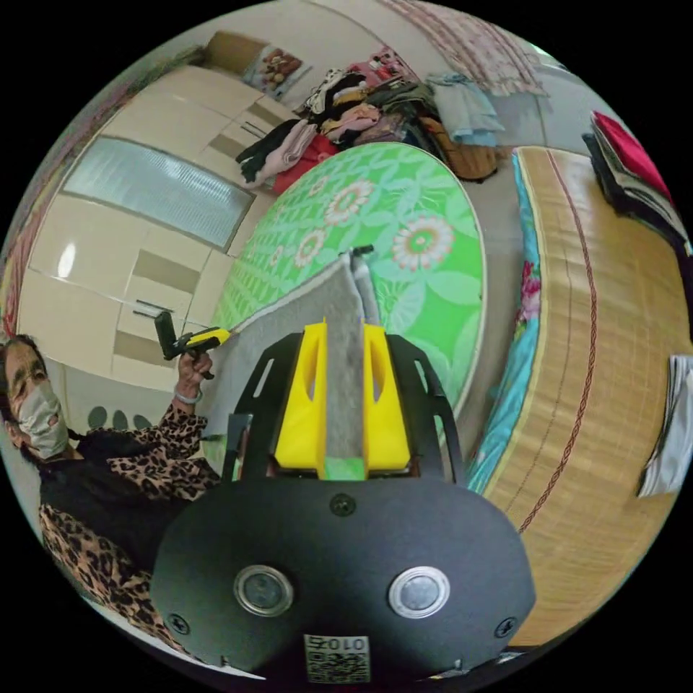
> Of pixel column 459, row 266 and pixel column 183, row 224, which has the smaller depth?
pixel column 459, row 266
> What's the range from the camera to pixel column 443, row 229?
approx. 215mm
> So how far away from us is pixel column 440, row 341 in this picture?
approx. 194mm
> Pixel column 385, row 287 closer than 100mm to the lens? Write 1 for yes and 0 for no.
0
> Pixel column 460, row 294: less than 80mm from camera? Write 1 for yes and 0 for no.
0
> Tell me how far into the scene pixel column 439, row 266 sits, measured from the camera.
approx. 210mm
